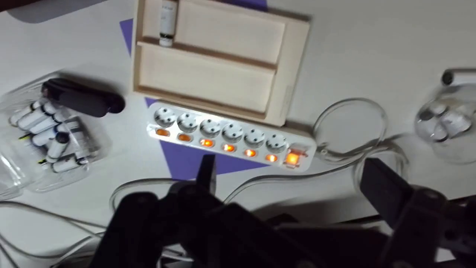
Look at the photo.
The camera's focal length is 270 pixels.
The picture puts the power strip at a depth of 52.4 centimeters.
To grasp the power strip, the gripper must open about 7.1 centimeters.
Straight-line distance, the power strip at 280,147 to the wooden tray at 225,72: 17.6 centimeters.
